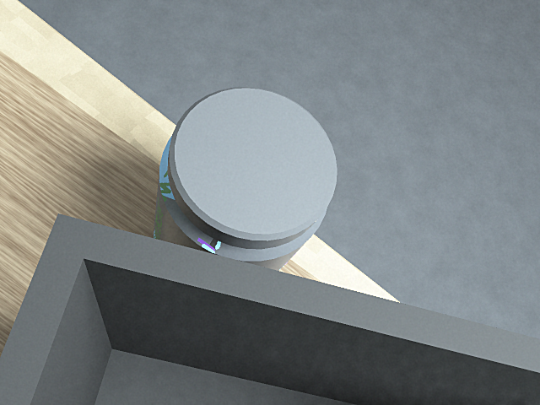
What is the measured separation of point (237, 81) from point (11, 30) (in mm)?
936

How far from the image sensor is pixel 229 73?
4.102 feet

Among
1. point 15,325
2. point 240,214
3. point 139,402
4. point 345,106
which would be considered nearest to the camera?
point 15,325

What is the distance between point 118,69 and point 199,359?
3.475ft

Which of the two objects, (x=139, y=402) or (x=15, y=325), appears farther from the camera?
(x=139, y=402)

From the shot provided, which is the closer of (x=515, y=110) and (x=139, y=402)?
(x=139, y=402)

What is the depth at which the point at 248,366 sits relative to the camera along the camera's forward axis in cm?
23.3

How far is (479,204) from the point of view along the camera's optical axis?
4.186ft

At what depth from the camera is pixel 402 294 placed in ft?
3.715

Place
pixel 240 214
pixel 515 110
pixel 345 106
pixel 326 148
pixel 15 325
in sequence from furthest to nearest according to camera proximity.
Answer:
1. pixel 515 110
2. pixel 345 106
3. pixel 326 148
4. pixel 240 214
5. pixel 15 325

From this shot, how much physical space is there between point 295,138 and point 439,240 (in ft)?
3.504

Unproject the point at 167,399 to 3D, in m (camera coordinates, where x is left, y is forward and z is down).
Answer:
(0.053, 0.267, 0.102)

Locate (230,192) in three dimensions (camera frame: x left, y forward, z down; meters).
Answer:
(0.015, 0.202, -0.004)

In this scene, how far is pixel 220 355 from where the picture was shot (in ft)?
0.717

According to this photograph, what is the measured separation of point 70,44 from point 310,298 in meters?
0.283

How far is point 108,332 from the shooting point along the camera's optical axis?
21.9 centimetres

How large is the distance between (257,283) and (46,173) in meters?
0.217

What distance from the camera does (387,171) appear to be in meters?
1.249

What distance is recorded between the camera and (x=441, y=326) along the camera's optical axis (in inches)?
5.35

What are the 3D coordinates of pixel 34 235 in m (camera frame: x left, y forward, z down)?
(0.131, 0.286, 0.018)

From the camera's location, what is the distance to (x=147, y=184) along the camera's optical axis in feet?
1.028

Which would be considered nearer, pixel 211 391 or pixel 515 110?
pixel 211 391

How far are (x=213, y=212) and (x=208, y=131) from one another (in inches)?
1.39
